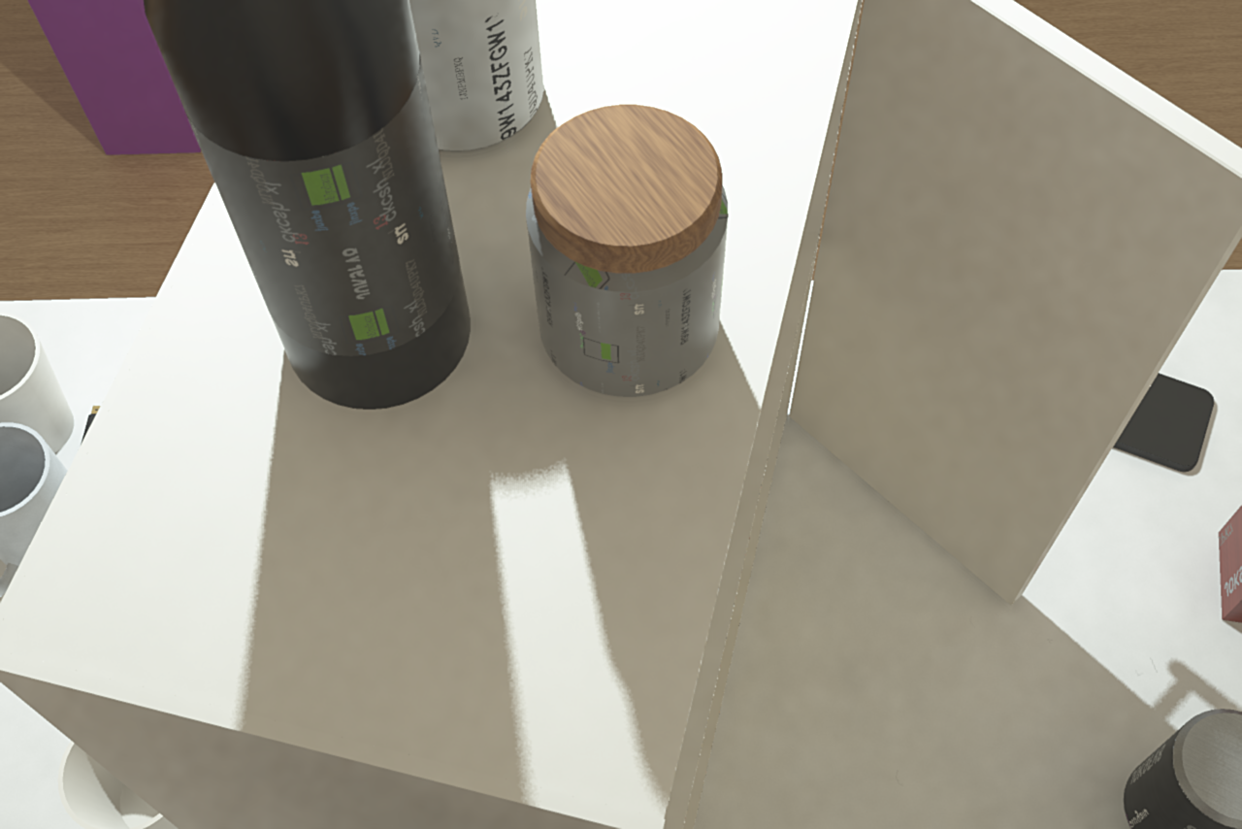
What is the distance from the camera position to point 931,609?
101.1 cm

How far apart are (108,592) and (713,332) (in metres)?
0.248

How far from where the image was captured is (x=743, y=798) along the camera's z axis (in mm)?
944

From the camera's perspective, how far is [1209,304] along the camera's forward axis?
3.743 feet

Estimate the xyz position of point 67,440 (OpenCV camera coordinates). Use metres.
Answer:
(-0.436, 0.020, 1.091)

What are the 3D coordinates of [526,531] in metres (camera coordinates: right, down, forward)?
(-0.036, 0.044, 0.522)

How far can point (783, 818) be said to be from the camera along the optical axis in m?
0.937

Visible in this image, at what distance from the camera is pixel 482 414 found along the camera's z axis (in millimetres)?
548

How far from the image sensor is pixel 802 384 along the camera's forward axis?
103.8 cm

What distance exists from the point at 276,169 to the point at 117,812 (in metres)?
0.662

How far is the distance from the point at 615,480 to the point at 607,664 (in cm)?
7.4

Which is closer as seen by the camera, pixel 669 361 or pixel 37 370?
pixel 669 361

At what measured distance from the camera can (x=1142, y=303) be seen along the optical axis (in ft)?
2.298

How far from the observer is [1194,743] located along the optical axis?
0.848m

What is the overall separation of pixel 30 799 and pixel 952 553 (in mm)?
676

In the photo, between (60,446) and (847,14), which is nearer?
(847,14)

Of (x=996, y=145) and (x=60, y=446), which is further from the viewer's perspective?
(x=60, y=446)
